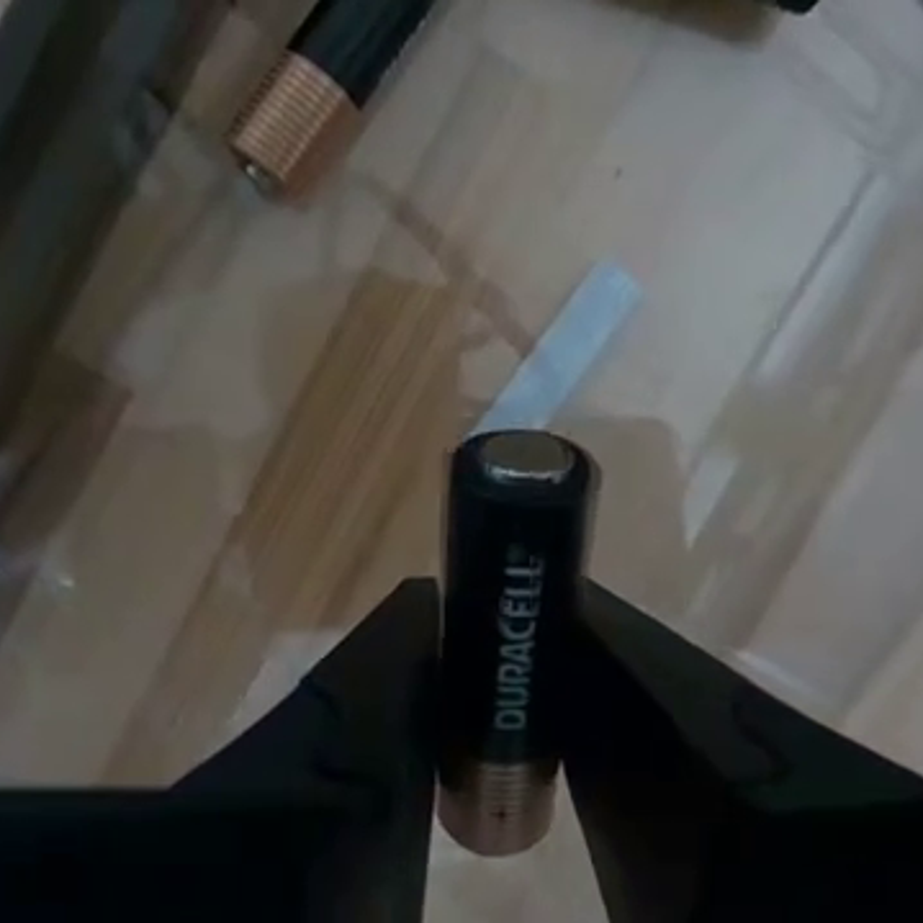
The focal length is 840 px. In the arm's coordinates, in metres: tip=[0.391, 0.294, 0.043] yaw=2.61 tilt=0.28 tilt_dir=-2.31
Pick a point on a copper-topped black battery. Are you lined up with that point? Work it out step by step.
Copper-topped black battery: at (523, 476)
Where the gripper would land: (488, 615)
Offset right in the picture ≈ -0.002 m
Offset up in the picture ≈ 0.021 m
Picture right, in the arm's axes = (cos(yaw), sin(yaw)) = (cos(2.61), sin(2.61)) = (-0.862, 0.507)
Picture up, in the arm's axes = (-sin(yaw), cos(yaw)) = (-0.507, -0.862)
Move = offset right × picture right + offset up × picture up = -0.002 × (-0.862, 0.507) + 0.021 × (-0.507, -0.862) = (-0.009, -0.019) m
Target = tip + move = (0.391, 0.294) + (-0.009, -0.019) = (0.382, 0.275) m
Distance to move = √((-0.009)² + (-0.019)²) = 0.021 m
Lined up (within 0.02 m)? 0.021 ≥ 0.02, so no
